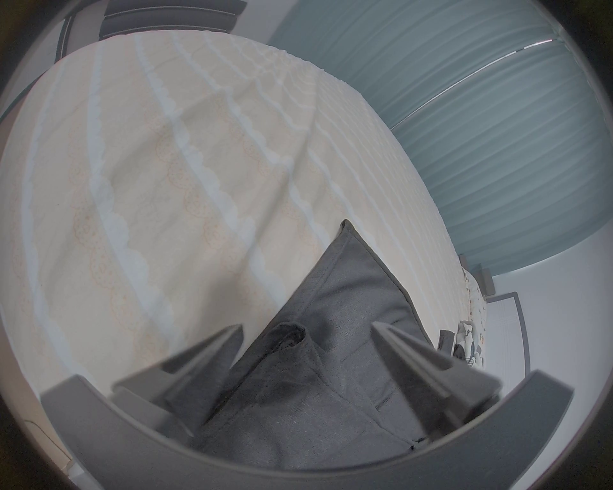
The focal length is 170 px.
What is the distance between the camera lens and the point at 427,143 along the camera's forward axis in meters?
0.980

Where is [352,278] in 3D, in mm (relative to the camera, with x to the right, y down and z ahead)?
(50, 35, 170)

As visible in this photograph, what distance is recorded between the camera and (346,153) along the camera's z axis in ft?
0.893

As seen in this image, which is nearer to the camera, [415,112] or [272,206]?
[272,206]

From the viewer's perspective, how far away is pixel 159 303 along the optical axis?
0.075m

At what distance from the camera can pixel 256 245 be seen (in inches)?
4.81

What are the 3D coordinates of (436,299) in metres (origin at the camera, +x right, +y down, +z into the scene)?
(0.349, 0.143, 0.357)

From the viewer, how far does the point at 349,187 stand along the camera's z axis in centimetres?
23.6

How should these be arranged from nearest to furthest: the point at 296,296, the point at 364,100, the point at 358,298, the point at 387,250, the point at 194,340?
the point at 194,340 → the point at 296,296 → the point at 358,298 → the point at 387,250 → the point at 364,100

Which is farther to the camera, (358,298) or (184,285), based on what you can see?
(358,298)

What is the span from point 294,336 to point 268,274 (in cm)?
5.1

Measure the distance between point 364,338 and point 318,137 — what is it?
0.926 ft

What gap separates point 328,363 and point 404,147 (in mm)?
1546

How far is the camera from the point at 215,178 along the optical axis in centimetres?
12.0

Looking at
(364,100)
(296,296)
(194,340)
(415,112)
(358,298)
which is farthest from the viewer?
(415,112)

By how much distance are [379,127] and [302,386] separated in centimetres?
89.1

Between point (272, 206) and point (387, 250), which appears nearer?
point (272, 206)

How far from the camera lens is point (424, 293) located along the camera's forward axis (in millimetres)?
302

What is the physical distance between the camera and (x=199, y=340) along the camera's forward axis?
0.263 feet

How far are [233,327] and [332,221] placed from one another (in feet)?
0.475

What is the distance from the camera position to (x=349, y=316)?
0.152 meters

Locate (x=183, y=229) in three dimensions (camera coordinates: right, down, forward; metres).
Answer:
(-0.082, -0.011, 0.096)

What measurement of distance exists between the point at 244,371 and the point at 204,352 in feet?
0.124
